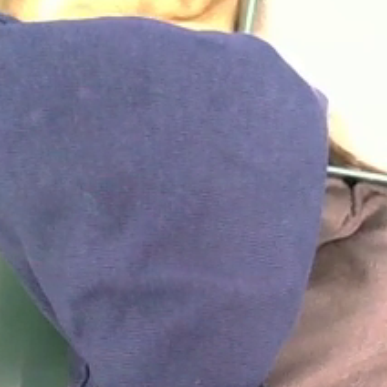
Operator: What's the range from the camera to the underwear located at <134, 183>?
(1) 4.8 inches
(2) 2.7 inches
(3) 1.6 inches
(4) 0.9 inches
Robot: (1) 4.8 inches
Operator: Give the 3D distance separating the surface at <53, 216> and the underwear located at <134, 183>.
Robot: 0.6 inches
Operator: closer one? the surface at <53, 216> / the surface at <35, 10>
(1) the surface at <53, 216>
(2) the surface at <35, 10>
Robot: (1) the surface at <53, 216>
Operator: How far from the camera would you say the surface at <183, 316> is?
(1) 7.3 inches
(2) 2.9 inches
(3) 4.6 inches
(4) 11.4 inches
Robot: (3) 4.6 inches
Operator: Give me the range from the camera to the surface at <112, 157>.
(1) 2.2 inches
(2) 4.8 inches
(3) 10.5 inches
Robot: (2) 4.8 inches
